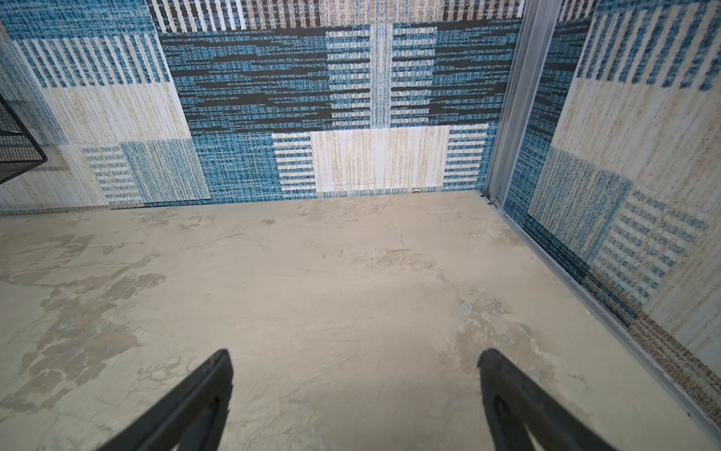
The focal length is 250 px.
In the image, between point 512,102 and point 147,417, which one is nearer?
point 147,417

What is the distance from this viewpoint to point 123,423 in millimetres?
189

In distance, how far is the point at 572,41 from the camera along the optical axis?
1.037 ft

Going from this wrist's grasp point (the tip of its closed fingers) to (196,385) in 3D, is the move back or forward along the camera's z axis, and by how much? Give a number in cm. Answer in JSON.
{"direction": "back", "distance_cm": 1.9}

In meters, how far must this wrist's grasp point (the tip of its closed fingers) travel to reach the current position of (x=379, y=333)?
0.16

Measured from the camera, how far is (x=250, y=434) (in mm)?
182

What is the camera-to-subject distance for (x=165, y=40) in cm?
38.5

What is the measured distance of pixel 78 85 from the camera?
1.330ft

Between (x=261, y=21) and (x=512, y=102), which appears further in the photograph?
(x=512, y=102)

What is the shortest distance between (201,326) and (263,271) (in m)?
0.09

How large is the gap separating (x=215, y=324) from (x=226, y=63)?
370 mm

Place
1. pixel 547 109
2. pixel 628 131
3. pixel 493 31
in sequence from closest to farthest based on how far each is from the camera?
pixel 628 131 → pixel 547 109 → pixel 493 31

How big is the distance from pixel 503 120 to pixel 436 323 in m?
0.37

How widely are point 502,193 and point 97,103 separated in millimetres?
721

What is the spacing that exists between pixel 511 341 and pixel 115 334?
384mm

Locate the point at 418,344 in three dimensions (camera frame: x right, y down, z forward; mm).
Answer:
(58, 105, 236)

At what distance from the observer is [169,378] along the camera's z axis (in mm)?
215

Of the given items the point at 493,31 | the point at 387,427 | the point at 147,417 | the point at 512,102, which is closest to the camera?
the point at 147,417

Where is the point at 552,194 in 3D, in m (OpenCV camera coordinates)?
(0.282, -0.039, 0.364)

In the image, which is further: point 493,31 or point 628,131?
point 493,31

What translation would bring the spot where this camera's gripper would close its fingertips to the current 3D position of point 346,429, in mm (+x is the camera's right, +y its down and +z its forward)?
(-8, 88, 88)

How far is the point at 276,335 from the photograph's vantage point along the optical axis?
0.808ft

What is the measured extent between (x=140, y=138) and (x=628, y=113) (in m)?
0.69

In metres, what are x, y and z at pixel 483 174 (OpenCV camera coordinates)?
(0.252, -0.089, 0.502)

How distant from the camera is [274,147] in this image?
471 millimetres

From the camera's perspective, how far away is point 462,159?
48.9 centimetres

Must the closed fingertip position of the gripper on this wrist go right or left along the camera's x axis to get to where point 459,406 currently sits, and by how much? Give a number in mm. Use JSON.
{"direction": "right", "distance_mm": 79}
